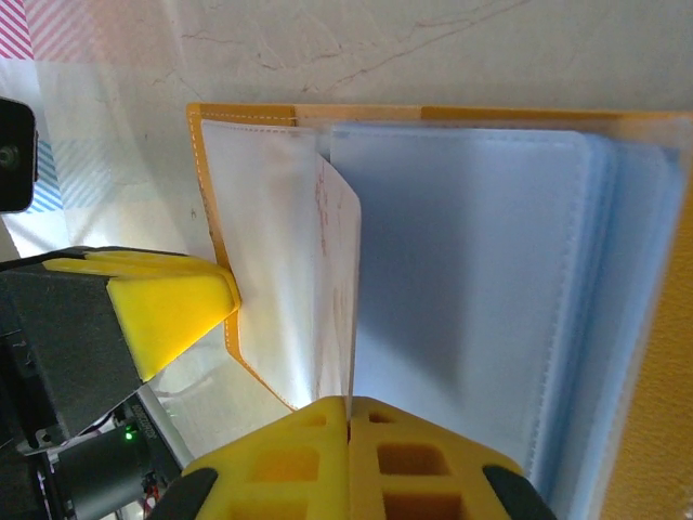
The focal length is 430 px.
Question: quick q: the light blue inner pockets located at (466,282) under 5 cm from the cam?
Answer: No.

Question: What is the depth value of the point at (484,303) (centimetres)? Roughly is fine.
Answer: Around 9 cm.

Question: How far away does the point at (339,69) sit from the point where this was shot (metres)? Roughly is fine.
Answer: Around 0.10 m.

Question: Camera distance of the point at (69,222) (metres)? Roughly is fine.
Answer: Around 0.47 m.

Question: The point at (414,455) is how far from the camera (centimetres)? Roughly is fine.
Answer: Around 7 cm.

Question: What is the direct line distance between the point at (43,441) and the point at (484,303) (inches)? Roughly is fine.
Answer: Around 6 in.

